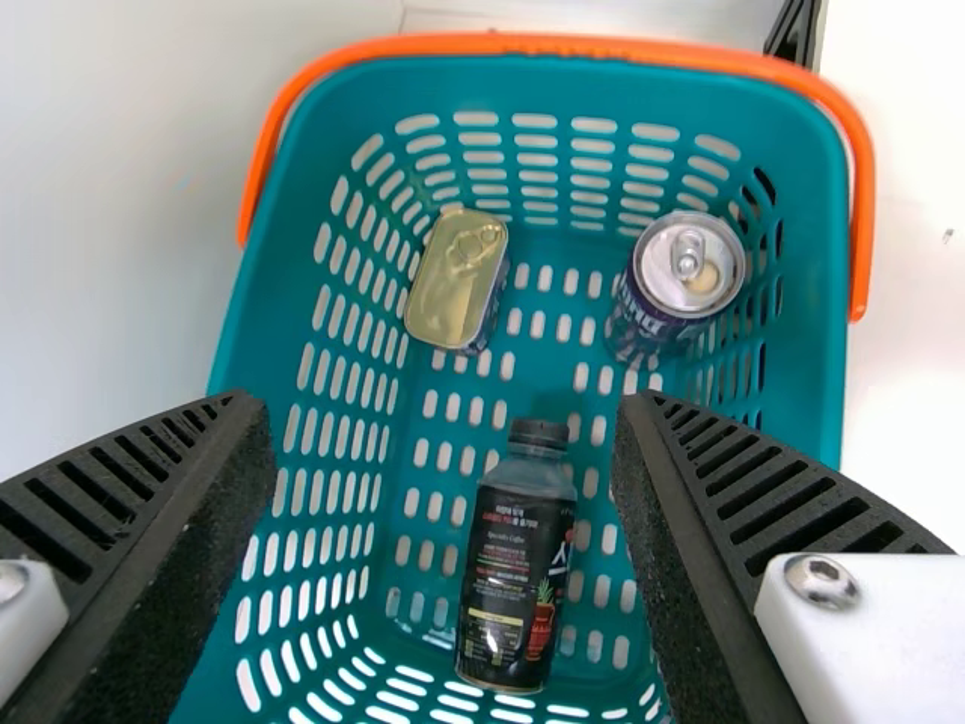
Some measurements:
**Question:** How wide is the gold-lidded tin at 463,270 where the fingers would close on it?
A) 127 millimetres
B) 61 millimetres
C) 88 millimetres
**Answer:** B)

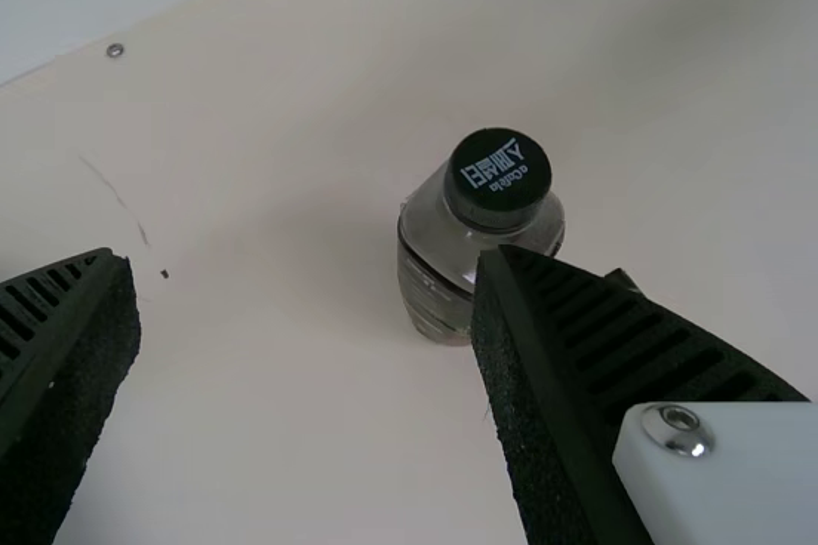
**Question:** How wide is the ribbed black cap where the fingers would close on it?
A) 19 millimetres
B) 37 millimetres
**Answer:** B)

